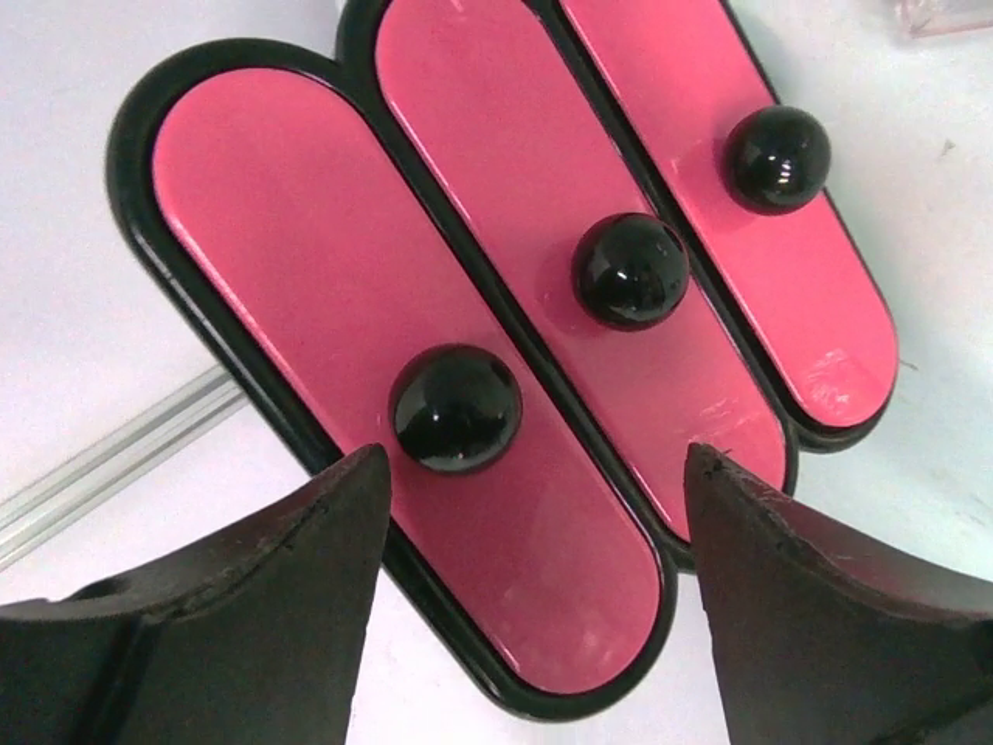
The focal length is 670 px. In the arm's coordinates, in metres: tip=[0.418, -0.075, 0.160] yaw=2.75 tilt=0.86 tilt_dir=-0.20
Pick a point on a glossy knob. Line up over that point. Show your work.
Glossy knob: at (455, 407)
Where the gripper would land: (901, 161)
Offset right in the picture ≈ -0.018 m
Offset up in the picture ≈ 0.008 m, after correcting for the viewing angle (in raw pixels, the point is below the landing spot)
Picture right, in the arm's axes = (cos(yaw), sin(yaw)) = (cos(2.75), sin(2.75)) = (-0.924, 0.382)
Picture up, in the arm's axes = (-sin(yaw), cos(yaw)) = (-0.382, -0.924)
Move = offset right × picture right + offset up × picture up = -0.018 × (-0.924, 0.382) + 0.008 × (-0.382, -0.924) = (0.014, -0.014) m
Target = tip + move = (0.418, -0.075) + (0.014, -0.014) = (0.432, -0.089) m
Length of the move = √(0.014² + (-0.014)²) = 0.01980 m
Lined up before the move (within 0.02 m)? 0.01980 < 0.02, so yes
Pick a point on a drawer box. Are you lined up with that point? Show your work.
Drawer box: at (286, 202)
Where the gripper would land: (901, 161)
Offset right in the picture ≈ -0.074 m
Offset up in the picture ≈ 0.029 m, after correcting for the viewing angle (in raw pixels, the point is below the landing spot)
Picture right, in the arm's axes = (cos(yaw), sin(yaw)) = (cos(2.75), sin(2.75)) = (-0.924, 0.382)
Picture up, in the arm's axes = (-sin(yaw), cos(yaw)) = (-0.382, -0.924)
Move = offset right × picture right + offset up × picture up = -0.074 × (-0.924, 0.382) + 0.029 × (-0.382, -0.924) = (0.057, -0.055) m
Target = tip + move = (0.418, -0.075) + (0.057, -0.055) = (0.475, -0.130) m
Length of the move = √(0.057² + (-0.055)²) = 0.079 m
Lined up (within 0.02 m)? 0.079 ≥ 0.02, so no
